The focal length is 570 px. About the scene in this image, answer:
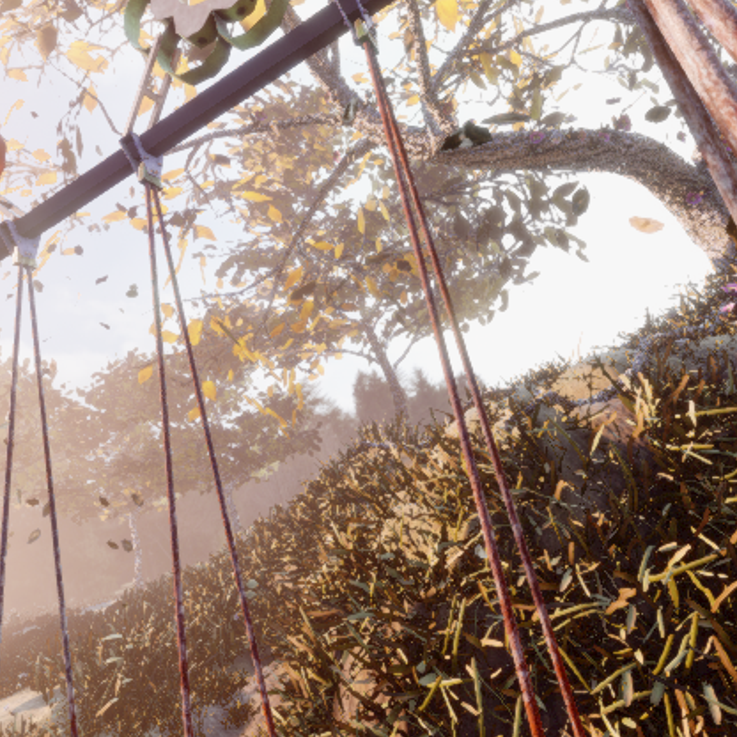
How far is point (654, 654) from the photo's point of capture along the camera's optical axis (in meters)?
7.22

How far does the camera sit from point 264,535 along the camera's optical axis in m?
22.5

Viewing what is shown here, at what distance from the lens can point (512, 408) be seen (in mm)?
8756

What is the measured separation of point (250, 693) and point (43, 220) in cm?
1288

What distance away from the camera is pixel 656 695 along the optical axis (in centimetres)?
649

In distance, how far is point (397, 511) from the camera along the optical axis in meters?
11.1

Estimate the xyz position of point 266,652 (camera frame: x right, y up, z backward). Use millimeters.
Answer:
(-3010, -7923, -16952)

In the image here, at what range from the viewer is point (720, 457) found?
8.08m

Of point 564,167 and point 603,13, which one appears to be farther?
point 603,13

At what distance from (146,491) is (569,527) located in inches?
1865

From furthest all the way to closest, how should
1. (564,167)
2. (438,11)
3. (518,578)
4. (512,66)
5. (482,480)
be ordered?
(512,66) > (438,11) > (564,167) > (482,480) > (518,578)

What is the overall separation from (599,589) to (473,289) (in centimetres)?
3114

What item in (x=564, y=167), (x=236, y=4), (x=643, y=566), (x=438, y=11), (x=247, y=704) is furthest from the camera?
(x=438, y=11)

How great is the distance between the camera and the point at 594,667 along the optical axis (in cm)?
717

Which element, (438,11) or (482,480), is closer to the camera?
(482,480)

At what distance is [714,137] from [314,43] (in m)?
1.79

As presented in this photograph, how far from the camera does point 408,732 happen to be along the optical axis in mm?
8010

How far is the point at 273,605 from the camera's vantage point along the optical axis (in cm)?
1664

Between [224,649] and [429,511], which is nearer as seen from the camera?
[429,511]

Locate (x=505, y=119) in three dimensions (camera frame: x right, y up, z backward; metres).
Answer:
(0.87, 1.63, -3.59)

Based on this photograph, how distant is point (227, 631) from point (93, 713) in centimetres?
382

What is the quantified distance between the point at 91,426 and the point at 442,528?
159 feet

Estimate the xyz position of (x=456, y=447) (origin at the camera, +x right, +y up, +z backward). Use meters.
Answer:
(1.96, -1.73, -13.77)
